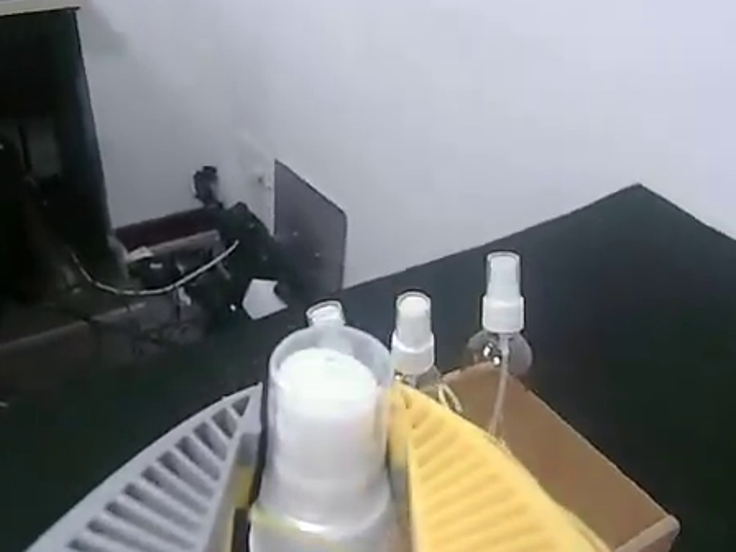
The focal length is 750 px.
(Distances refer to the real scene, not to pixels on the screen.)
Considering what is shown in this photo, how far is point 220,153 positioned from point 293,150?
342mm

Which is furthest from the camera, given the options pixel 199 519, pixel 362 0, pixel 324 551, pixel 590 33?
pixel 362 0

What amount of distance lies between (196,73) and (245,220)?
13.15 inches

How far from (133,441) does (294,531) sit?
381 mm

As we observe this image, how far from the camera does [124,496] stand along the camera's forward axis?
0.309ft

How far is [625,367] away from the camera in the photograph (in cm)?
54.8

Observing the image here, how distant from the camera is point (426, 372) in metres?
0.37

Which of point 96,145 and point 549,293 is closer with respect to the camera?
point 549,293

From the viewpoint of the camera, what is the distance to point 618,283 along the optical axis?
2.054ft

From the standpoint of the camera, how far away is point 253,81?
137.5 centimetres

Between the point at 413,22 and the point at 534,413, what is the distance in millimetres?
646

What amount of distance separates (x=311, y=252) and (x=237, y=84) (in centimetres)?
37.4

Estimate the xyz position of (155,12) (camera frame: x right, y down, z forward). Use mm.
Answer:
(-422, -523, 1466)

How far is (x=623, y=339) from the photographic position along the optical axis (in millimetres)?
571

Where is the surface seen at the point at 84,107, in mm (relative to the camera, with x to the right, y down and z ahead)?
(-549, -326, 1435)

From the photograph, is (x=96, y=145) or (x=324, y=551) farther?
(x=96, y=145)

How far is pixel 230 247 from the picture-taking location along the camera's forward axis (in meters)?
1.43

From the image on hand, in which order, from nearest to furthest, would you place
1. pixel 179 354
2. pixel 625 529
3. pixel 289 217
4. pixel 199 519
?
1. pixel 199 519
2. pixel 625 529
3. pixel 179 354
4. pixel 289 217

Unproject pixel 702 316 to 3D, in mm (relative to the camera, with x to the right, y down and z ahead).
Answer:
(264, 32, 595)

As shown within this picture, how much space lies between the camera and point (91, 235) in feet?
4.72

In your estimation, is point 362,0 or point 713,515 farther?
point 362,0

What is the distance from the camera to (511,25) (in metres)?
0.81

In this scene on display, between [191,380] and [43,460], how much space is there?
0.342 ft
